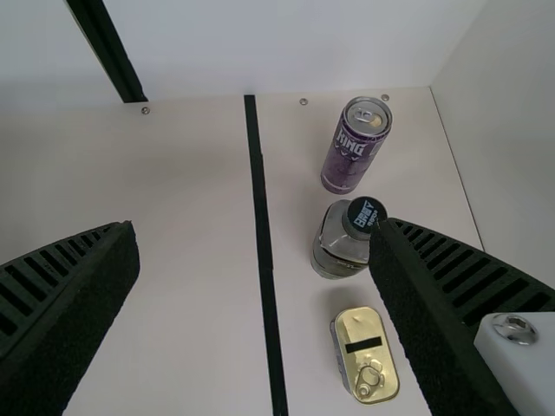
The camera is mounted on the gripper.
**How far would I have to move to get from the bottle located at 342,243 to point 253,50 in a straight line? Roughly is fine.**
roughly 310 mm

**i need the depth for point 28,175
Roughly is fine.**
Somewhere near 492 mm.

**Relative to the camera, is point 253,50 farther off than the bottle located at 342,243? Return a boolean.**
True

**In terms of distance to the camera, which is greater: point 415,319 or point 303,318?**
Point 303,318 is deeper.

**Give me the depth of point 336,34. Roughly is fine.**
The depth is 468 mm.

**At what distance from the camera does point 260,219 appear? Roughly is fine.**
I'd say 482 mm.

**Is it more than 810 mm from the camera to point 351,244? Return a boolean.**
False

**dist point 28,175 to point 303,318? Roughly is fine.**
I get 443 mm.

